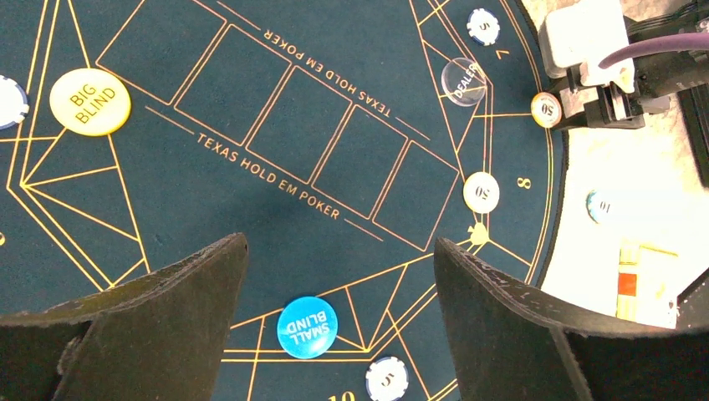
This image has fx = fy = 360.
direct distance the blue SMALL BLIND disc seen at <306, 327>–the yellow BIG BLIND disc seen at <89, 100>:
9 inches
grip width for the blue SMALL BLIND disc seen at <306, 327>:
2 inches
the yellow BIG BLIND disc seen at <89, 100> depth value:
10 inches
